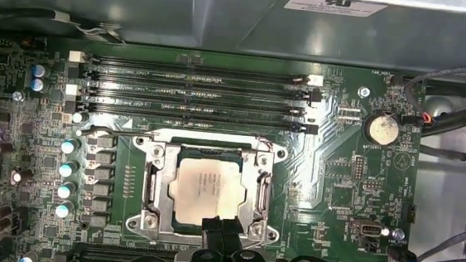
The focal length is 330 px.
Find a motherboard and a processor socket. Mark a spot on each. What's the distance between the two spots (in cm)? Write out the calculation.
Motherboard: at (114, 146), depth ≈ 21.8 cm
Processor socket: at (195, 181), depth ≈ 21.3 cm
Gap across the image ≈ 5.8 cm
Depth gap = 21.8 − 21.3 = 0.5 cm
Straight-line distance = √(gap across the image² + depth gap²) = √(5.8² + 0.5²) = 5.8 cm
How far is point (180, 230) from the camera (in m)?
0.217
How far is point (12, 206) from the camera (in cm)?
21.8
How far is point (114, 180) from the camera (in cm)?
22.0
